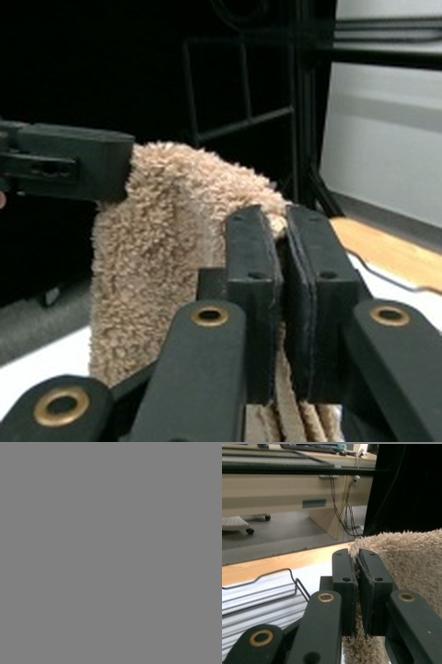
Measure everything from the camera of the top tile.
Need depth of the towel at [159, 247] from the camera. Measure in meters. The distance from the camera to the towel at [159, 247] is 0.171 m.
Is the distance from the camera to the spot at pixel [7, 439] greater than the distance to the spot at pixel [284, 232]? no
Which is farther out, the spot at pixel [213, 221] or the spot at pixel [98, 125]? Of the spot at pixel [213, 221] and the spot at pixel [98, 125], the more distant from the viewpoint is the spot at pixel [98, 125].
From this vantage point, how far off is the spot at pixel [317, 67]? Measure in meters. The depth of the spot at pixel [317, 67] is 1.383 m.
Judge whether the spot at pixel [218, 38] lies more than 0.7 m away from the camera. yes
How far away does the spot at pixel [15, 309] sit from the point where this was shot? Measure in meters. The spot at pixel [15, 309] appears at a camera distance of 1.576 m.
How far are the towel at [159, 247] and the spot at pixel [7, 439] from each other? Measure in meters. The Euclidean distance from the towel at [159, 247] to the spot at pixel [7, 439] measures 0.121 m.
